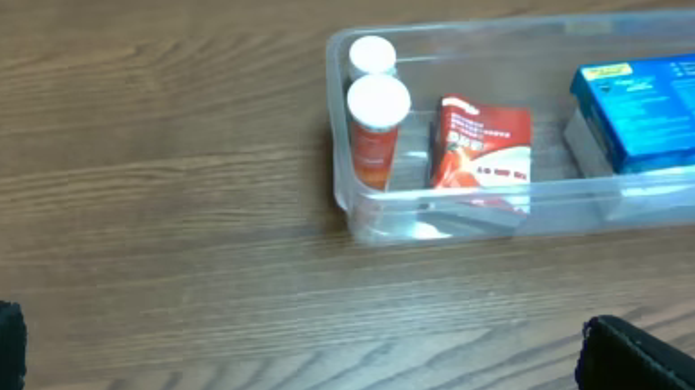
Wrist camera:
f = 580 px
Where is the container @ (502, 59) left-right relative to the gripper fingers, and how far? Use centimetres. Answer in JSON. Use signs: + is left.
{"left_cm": -15.1}
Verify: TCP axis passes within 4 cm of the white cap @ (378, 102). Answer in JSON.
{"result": false}
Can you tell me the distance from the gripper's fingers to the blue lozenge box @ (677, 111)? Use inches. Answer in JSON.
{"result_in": 15.9}
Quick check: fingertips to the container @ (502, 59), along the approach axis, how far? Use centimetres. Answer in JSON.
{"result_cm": 34.4}
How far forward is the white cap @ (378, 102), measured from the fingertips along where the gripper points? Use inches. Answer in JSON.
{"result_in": 8.8}
